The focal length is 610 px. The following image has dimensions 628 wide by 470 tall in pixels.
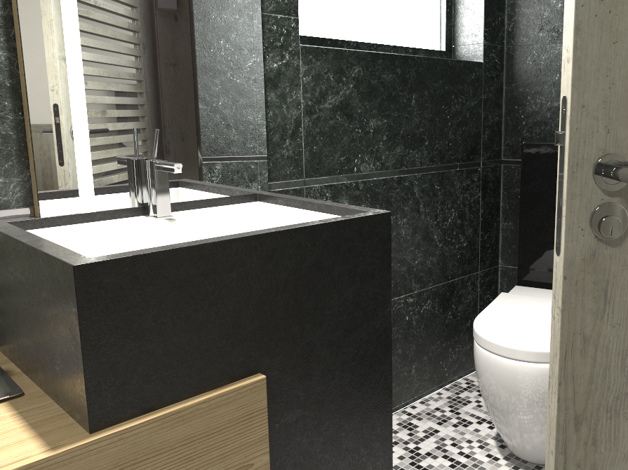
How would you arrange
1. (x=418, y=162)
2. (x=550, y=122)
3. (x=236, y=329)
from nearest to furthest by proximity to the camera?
(x=236, y=329), (x=418, y=162), (x=550, y=122)

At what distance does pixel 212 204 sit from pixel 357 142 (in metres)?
0.67

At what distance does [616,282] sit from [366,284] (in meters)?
0.75

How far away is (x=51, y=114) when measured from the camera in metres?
1.65

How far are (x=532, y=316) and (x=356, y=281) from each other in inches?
39.4

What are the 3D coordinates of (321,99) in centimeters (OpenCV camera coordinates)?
(3, -49, 222)

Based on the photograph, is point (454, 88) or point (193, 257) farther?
point (454, 88)

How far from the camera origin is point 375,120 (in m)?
2.39

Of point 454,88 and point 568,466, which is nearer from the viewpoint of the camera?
point 568,466

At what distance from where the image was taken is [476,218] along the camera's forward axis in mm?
2898

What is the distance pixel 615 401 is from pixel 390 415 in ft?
2.72

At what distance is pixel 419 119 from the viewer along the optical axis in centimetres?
255

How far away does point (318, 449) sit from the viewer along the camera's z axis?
1597 millimetres

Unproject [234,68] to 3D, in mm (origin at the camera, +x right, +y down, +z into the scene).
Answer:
(-242, -513, 1940)

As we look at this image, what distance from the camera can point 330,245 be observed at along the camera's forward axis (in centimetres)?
152

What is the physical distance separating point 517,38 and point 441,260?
44.9 inches

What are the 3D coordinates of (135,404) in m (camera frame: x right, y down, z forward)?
(-0.34, 0.33, 1.27)

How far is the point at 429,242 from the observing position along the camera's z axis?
2703 mm

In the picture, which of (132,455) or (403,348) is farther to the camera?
(403,348)

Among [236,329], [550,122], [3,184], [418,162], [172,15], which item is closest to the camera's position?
[236,329]

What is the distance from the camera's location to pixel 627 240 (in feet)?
3.14

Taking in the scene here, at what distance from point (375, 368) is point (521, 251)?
1.36m

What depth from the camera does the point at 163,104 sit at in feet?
5.98
